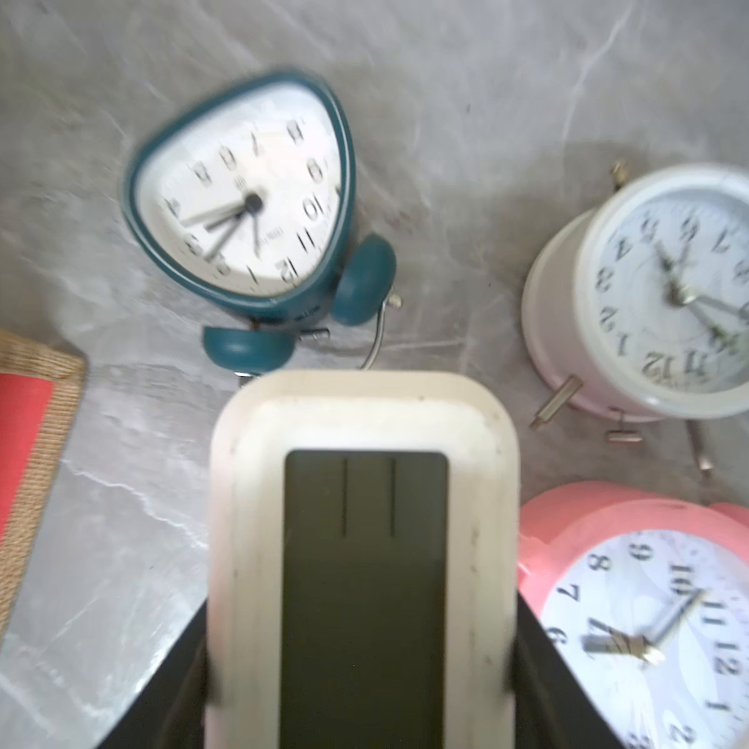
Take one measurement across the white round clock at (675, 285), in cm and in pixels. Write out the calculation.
Real size: about 8.0 cm
Endpoints: (673, 168), (679, 417)
Size in pixels = sqrt((679 - 673)^2 + (417 - 168)^2) = 249 px
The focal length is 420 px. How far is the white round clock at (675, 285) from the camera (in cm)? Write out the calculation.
Depth = focal length * real size / size in pixels = 420 * 8.0 / 249 = 13.5 cm
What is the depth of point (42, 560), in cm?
19.7
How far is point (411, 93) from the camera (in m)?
0.207
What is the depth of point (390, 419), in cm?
7.1
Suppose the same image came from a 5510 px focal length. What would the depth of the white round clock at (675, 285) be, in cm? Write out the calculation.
Depth = focal length * real size / size in pixels = 5510 * 8.0 / 249 = 177.0 cm
